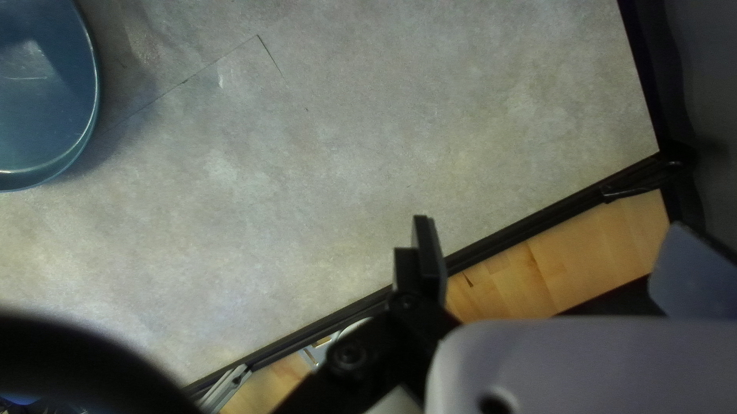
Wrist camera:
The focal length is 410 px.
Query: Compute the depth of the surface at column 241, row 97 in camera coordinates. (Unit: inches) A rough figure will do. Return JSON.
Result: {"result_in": 15}
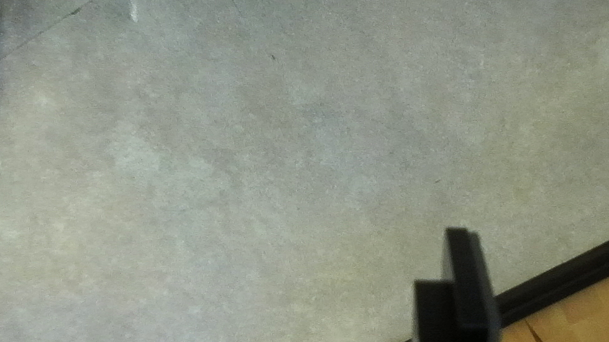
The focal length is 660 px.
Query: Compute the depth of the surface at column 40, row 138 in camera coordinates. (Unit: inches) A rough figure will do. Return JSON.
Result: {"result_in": 17}
